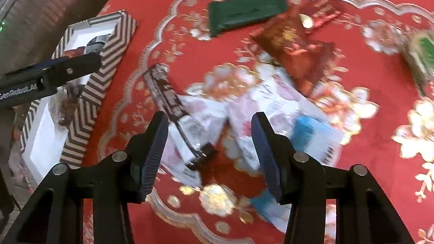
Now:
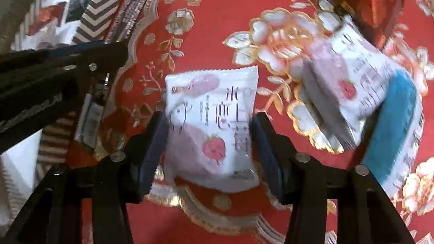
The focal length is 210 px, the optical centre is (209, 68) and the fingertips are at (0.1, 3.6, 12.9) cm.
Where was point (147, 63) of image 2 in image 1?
[137, 103]
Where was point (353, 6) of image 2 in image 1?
[279, 60]
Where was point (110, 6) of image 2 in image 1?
[115, 58]
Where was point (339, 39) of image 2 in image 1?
[258, 90]
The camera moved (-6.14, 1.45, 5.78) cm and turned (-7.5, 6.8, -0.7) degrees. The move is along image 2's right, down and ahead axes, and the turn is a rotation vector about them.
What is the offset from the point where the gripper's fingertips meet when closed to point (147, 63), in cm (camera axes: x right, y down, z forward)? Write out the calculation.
Same point in image 1: (137, 103)
Lens distortion: too large to triangulate
Depth ≈ 17.1 cm
Right of the camera = (x − centre x) × depth / focal length = (147 − 209) × 17.1 / 210 = -5.0 cm
Down from the camera = (y − centre y) × depth / focal length = (63 − 68) × 17.1 / 210 = -0.4 cm
Offset = (right, down, depth) − fingertips = (-5.0, -0.4, 17.1) − (0.1, 3.6, 12.9) = (-5.1, -4.0, 4.2) cm
Between the fingers? no
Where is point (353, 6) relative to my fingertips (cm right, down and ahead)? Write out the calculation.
Same point in image 1: (279, 60)
Lens distortion: too large to triangulate
Depth ≈ 11.5 cm
Right of the camera ≈ 10.0 cm
Down from the camera ≈ -4.3 cm
Offset = (right, down, depth) − fingertips = (10.0, -4.3, 11.5) − (0.1, 3.6, 12.9) = (9.9, -7.9, -1.4) cm
Between the fingers? no
